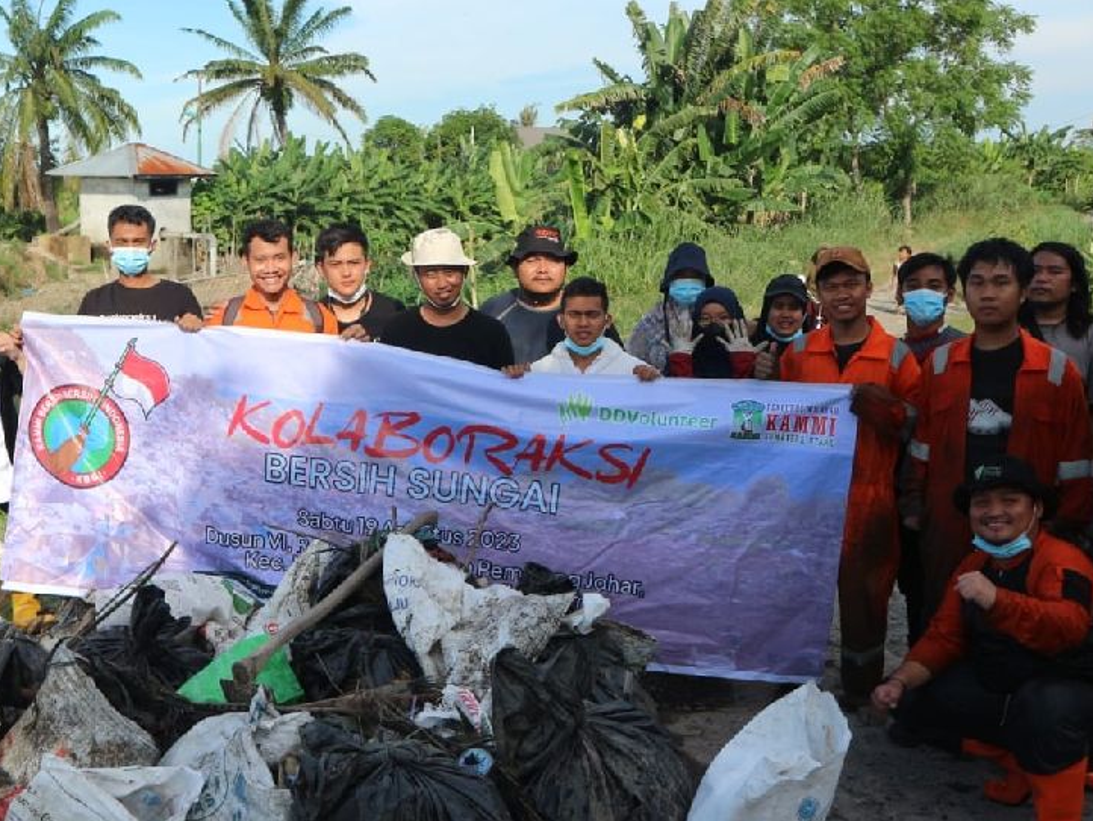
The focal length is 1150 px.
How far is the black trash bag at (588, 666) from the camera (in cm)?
356.1
